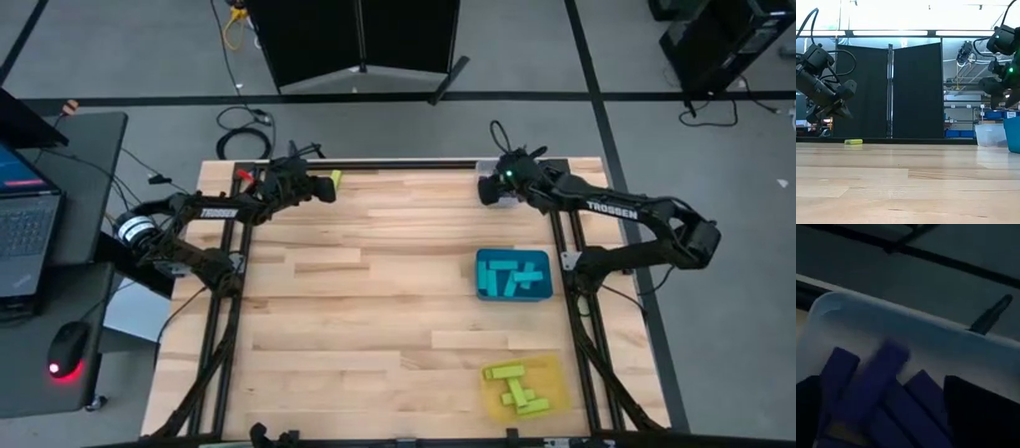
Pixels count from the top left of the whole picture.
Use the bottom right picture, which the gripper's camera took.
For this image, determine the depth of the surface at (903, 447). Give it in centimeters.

18.6 cm

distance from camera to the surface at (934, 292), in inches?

55.9 in

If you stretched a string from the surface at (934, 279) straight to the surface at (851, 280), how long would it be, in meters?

0.452 m

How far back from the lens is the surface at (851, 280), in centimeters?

132.4 cm

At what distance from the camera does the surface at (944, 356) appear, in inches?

8.7 in

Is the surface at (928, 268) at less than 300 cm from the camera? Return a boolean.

true

